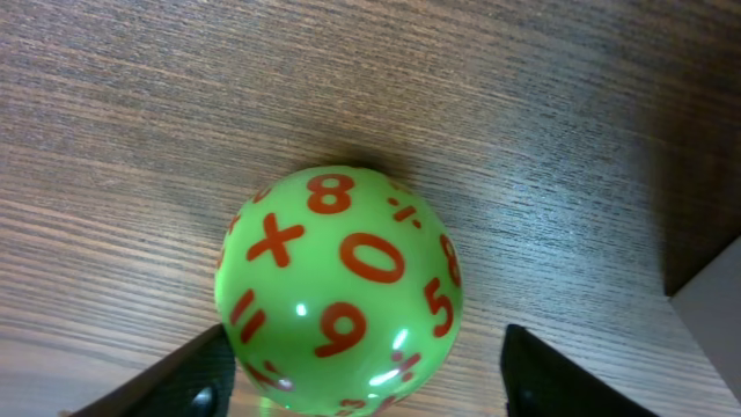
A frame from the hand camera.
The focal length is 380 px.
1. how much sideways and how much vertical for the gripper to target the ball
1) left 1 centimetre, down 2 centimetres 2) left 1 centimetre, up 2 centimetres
2)
